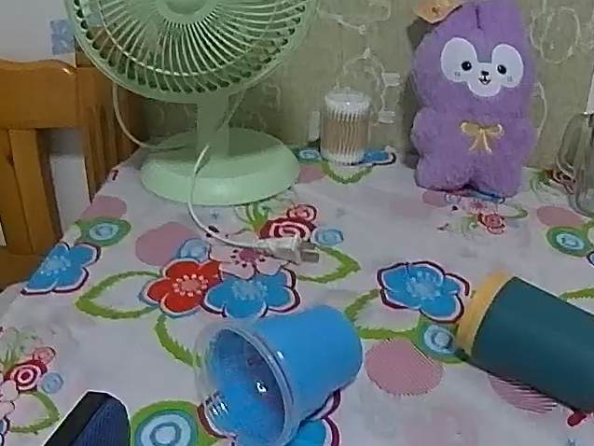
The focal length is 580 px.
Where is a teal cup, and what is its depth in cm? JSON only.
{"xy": [545, 343], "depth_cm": 34.5}
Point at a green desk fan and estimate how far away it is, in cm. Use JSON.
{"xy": [196, 21], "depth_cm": 42.4}
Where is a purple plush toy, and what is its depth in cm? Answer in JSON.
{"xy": [476, 96], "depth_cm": 58.3}
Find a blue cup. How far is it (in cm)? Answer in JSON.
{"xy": [280, 371], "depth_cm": 28.1}
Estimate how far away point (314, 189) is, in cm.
60.4
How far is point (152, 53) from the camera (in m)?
0.437
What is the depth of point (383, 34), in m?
0.646
